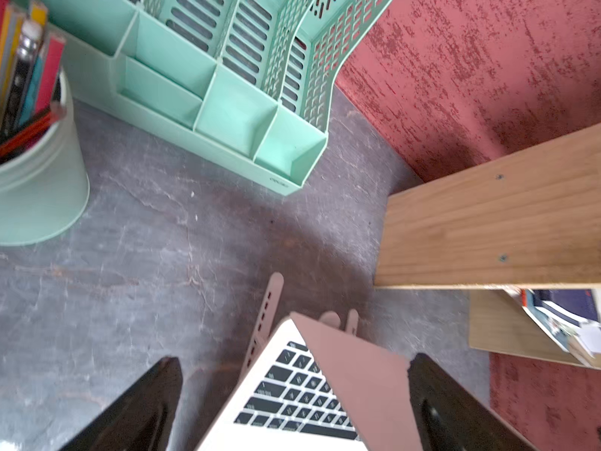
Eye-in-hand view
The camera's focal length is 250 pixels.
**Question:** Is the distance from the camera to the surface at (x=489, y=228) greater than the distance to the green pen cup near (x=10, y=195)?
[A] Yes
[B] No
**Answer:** [A] Yes

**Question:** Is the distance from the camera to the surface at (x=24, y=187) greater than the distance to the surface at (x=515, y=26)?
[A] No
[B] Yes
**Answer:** [A] No

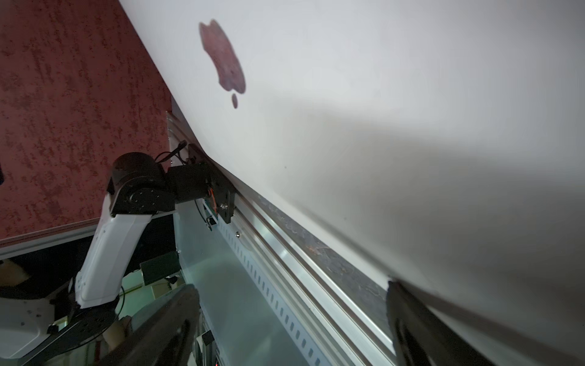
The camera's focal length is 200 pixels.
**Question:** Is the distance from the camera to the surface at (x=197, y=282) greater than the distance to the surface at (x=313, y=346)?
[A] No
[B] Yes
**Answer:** [B] Yes

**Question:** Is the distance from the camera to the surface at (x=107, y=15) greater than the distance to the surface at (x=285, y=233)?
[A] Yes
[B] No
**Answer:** [A] Yes

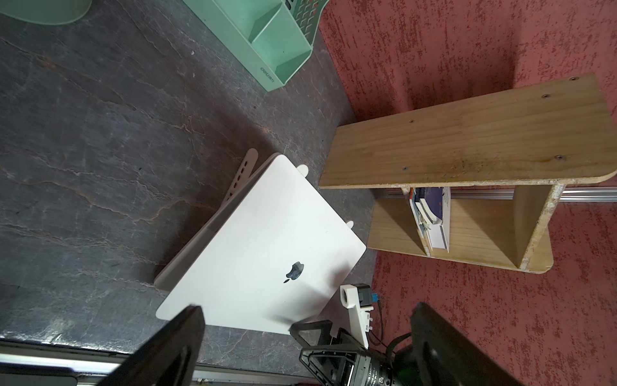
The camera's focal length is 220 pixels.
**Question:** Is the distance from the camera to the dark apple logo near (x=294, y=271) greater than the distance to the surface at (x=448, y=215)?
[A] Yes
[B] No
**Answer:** [B] No

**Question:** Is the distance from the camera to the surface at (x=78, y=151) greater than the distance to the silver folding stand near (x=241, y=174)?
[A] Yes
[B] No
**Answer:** [B] No

